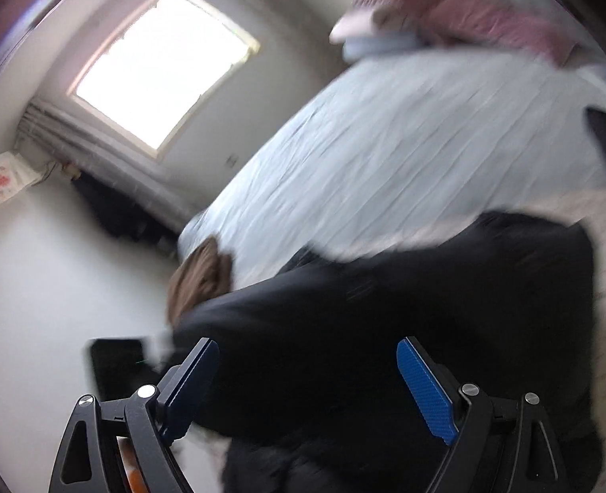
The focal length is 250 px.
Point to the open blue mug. not in frame
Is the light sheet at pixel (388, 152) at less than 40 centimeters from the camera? no
